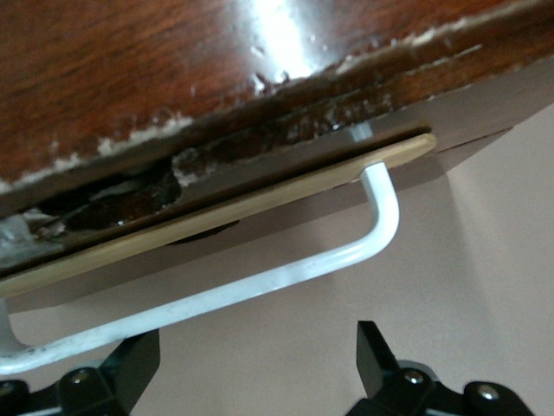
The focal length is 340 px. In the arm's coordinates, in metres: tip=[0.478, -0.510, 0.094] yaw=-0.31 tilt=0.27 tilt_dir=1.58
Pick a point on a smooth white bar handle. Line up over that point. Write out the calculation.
Smooth white bar handle: pixel (18, 359)
Spot straight below the gripper: (278, 311)
Gap right in the picture: about -0.079 m
Gap up in the picture: about 0.004 m
Picture right, in the arm's axes = (cos(yaw), sin(yaw)) = (cos(-0.31), sin(-0.31)) = (0.952, -0.305)
Picture up, in the arm's axes = (-sin(yaw), cos(yaw)) = (0.305, 0.952)
Move = gap right * picture right + gap up * picture up = -0.079 * (0.952, -0.305) + 0.004 * (0.305, 0.952) = (-0.074, 0.028) m
Goal = tip + move = (0.478, -0.510) + (-0.074, 0.028) = (0.404, -0.482) m
Distance to move = sqrt((-0.074)^2 + 0.028^2) = 0.079 m
Lined up already (within 0.02 m)? 0.079 >= 0.02, so no
